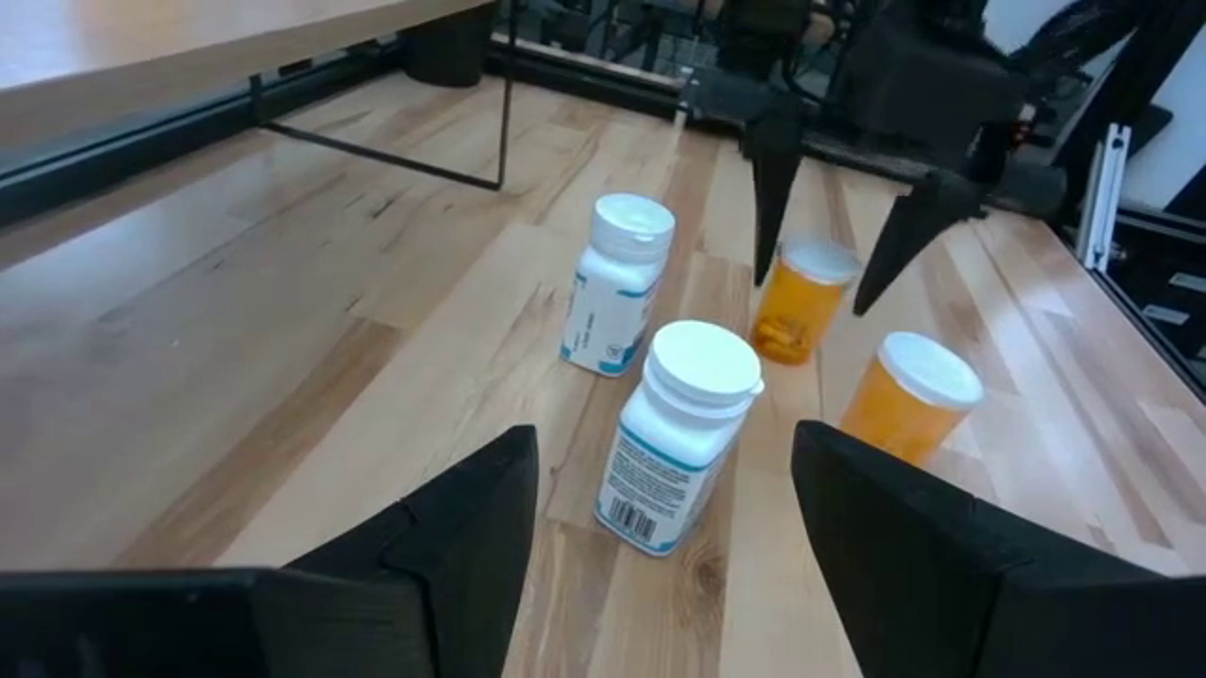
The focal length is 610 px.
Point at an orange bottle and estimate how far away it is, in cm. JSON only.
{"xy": [809, 298], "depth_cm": 34.6}
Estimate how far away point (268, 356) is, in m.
0.287
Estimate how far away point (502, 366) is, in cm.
31.4
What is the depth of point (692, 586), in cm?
23.5
